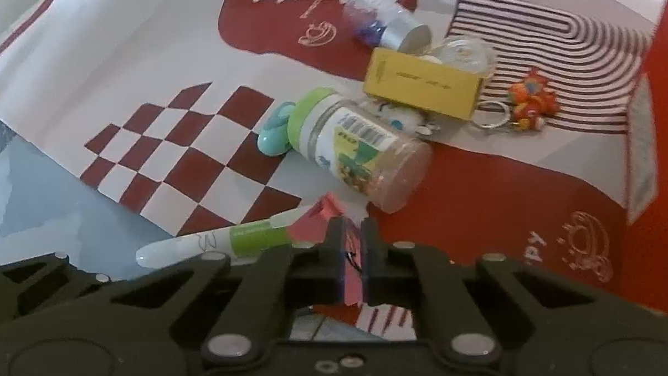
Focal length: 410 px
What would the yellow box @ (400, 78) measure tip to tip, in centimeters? Roughly 7.2 centimeters
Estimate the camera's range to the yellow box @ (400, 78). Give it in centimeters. Roughly 25.6 centimeters
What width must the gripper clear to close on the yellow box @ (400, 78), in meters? Roughly 0.031 meters
